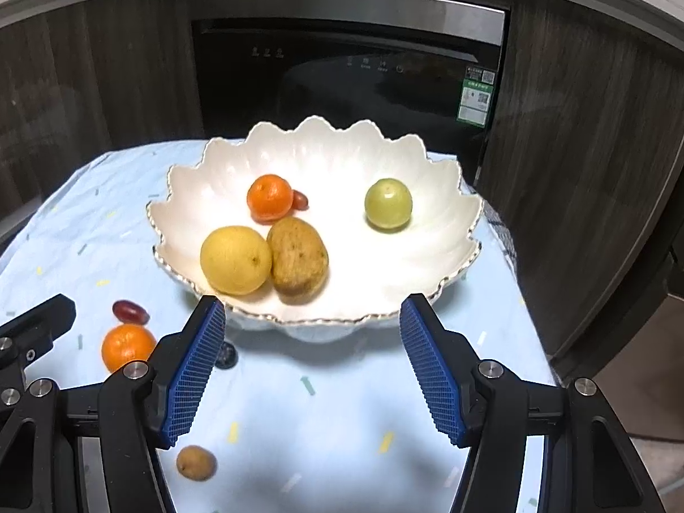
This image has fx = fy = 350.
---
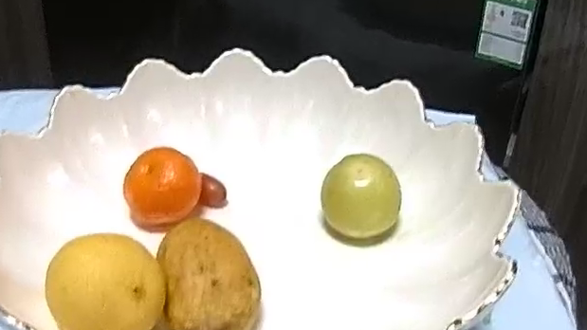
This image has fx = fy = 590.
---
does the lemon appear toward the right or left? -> Left.
